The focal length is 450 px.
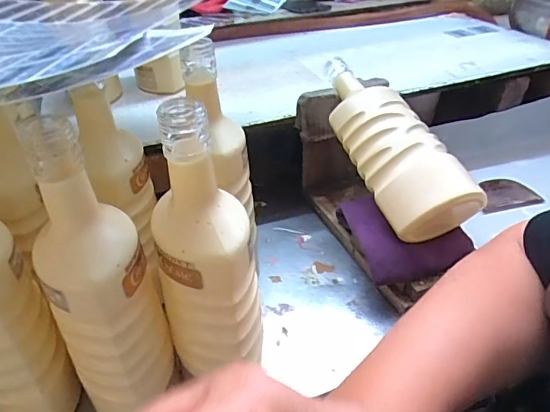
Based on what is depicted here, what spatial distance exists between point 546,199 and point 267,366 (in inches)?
17.82

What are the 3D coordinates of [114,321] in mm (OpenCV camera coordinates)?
(-103, 74, 291)

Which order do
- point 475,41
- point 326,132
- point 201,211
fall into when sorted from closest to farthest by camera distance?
point 201,211 → point 326,132 → point 475,41

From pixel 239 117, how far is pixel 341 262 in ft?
0.729

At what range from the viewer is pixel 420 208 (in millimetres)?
418

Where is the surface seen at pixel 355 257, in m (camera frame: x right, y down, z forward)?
(0.094, 0.059, 0.526)

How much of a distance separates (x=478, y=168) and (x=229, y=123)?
0.438 metres

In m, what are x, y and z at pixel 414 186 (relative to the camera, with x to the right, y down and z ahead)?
(0.132, -0.018, 0.429)

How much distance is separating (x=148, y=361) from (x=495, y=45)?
29.85 inches

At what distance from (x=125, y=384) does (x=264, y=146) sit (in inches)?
13.57

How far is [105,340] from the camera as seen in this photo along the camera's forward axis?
0.971 ft

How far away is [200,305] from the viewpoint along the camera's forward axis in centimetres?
31.1

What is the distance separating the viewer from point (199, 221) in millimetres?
291

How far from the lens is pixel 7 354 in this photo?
1.023 feet

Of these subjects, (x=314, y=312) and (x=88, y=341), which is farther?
(x=314, y=312)

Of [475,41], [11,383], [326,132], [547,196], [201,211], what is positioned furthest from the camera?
[475,41]

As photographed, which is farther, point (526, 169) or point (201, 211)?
point (526, 169)

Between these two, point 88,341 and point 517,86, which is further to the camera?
point 517,86

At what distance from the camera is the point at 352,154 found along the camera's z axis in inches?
18.91

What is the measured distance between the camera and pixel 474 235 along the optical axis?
1.955ft

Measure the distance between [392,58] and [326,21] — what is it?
0.658 ft

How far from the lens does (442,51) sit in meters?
0.784

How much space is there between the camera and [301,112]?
1.796ft
